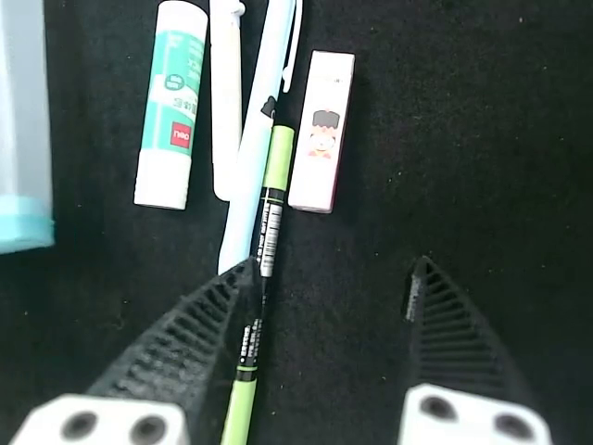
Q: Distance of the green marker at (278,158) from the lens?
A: 16.5 centimeters
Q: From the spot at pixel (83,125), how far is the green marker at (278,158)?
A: 9.4 centimeters
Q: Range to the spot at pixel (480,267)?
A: 15.7 centimeters
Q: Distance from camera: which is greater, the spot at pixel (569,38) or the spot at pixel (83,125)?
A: the spot at pixel (83,125)
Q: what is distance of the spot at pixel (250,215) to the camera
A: 16.3 centimeters
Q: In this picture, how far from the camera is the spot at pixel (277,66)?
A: 16.7 centimeters
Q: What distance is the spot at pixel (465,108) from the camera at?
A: 16.1 centimeters
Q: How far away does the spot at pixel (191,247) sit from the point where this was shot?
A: 17.8 centimeters
